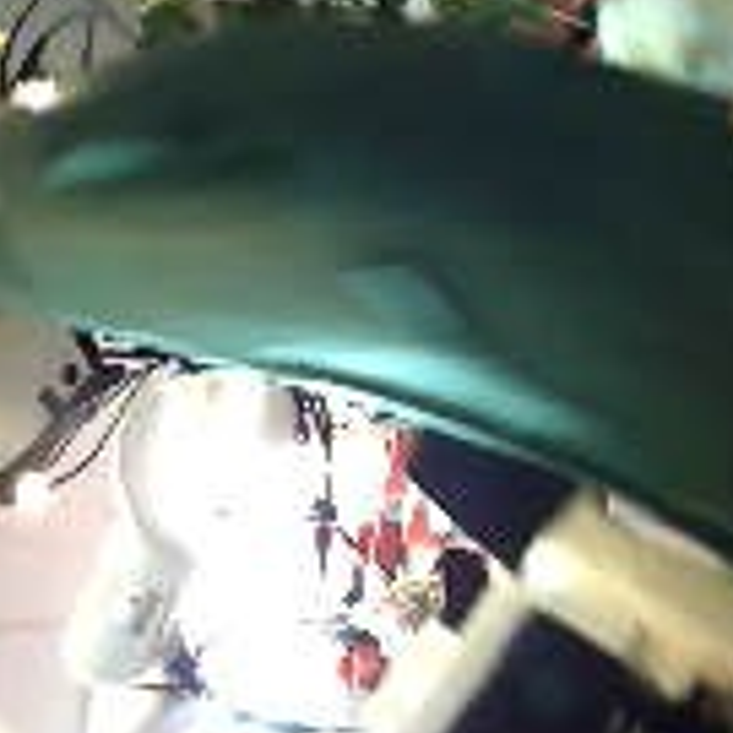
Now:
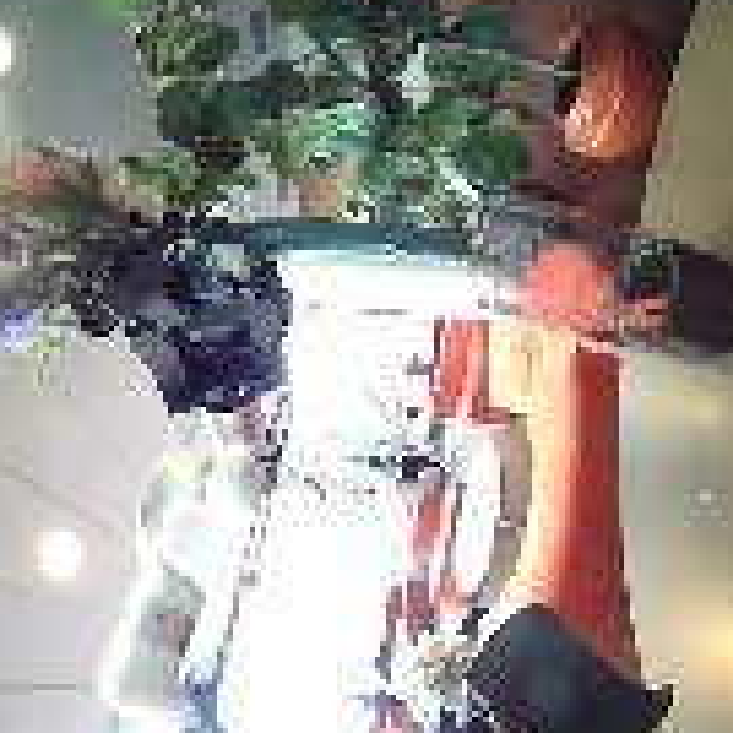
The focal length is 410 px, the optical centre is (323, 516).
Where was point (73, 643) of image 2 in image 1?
[45, 588]
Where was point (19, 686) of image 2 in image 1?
out of view
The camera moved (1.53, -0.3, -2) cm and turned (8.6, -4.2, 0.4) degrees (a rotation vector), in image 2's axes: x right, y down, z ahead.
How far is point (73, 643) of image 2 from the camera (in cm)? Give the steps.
In image 1: (45, 588)
Lens distortion: too large to triangulate
Estimated depth ≈ 218.0 cm
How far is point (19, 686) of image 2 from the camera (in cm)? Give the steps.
In image 1: out of view, so can't triangulate
Estimated depth ≈ 174.5 cm
